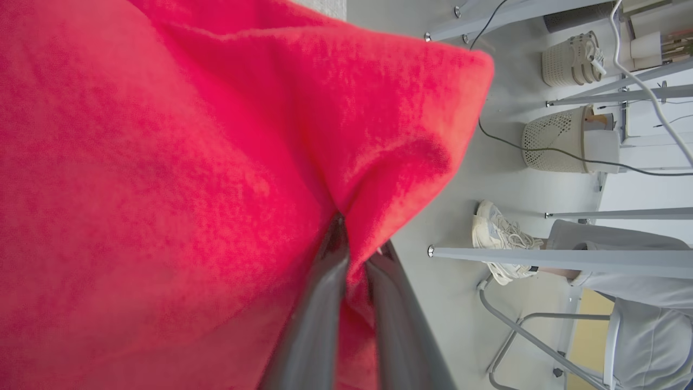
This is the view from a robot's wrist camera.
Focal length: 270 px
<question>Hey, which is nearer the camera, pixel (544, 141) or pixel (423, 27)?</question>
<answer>pixel (423, 27)</answer>
